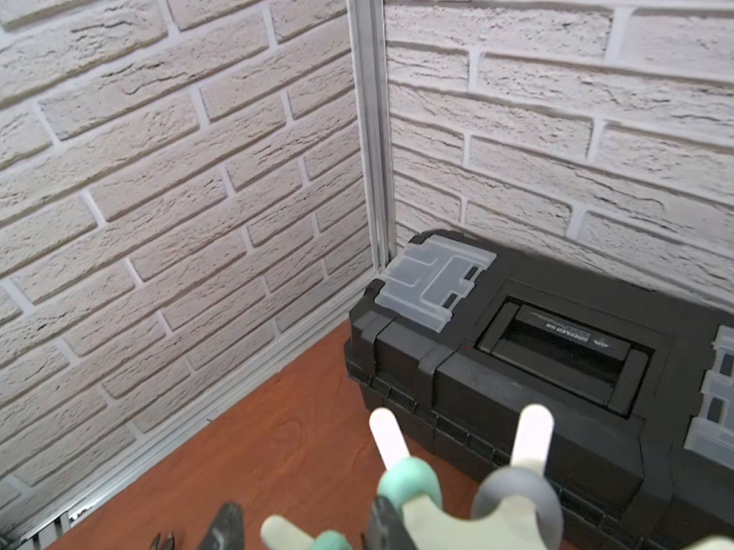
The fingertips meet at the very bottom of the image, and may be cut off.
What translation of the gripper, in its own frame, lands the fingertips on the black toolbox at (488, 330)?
right: 173 mm, down: 131 mm, forward: 287 mm
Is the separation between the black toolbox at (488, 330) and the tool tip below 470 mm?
yes
